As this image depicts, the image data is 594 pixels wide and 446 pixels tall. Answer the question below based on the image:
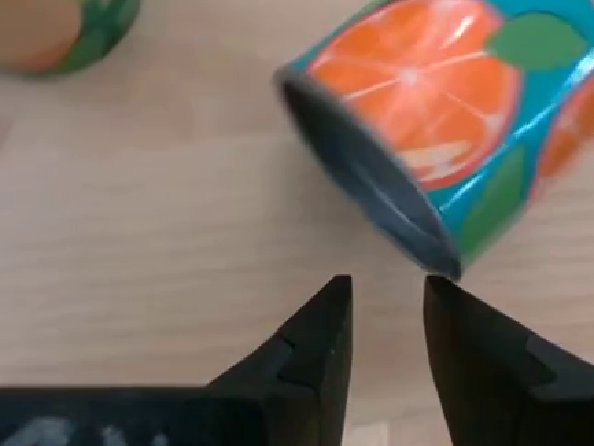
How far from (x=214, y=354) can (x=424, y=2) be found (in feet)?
0.354

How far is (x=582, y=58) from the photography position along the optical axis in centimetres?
8.0

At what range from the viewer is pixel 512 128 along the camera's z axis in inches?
3.12

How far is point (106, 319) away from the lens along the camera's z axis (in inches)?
5.40

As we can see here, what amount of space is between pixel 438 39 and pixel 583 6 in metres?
0.030

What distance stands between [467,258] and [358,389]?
0.210 ft

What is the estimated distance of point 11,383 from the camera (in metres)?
0.136

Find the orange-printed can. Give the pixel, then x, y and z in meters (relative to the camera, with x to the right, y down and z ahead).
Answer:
(461, 104), at (0.030, -0.021, 0.078)

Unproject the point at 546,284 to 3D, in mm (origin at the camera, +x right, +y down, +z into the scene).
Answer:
(81, 20, 136)

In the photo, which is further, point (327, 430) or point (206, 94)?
point (206, 94)

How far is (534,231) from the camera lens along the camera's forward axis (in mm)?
138

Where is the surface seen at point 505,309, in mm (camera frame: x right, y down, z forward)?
(67, 28, 136)

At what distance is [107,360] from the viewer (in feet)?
0.447

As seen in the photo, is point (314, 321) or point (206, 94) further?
point (206, 94)

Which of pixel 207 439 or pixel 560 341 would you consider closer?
pixel 207 439

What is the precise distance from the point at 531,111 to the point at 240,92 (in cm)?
8.9

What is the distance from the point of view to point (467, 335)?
0.245 feet

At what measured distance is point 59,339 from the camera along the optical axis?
0.449ft
